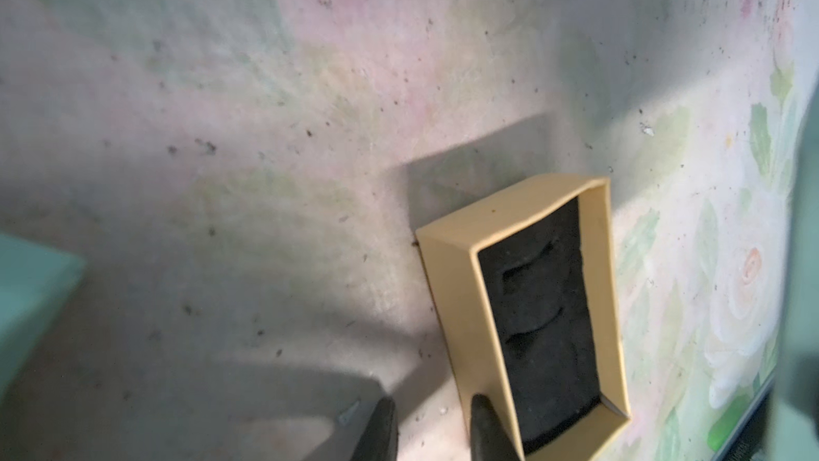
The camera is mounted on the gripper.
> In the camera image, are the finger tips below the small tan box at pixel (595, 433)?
No.
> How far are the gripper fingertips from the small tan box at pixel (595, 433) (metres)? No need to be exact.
Distance is 0.06 m.
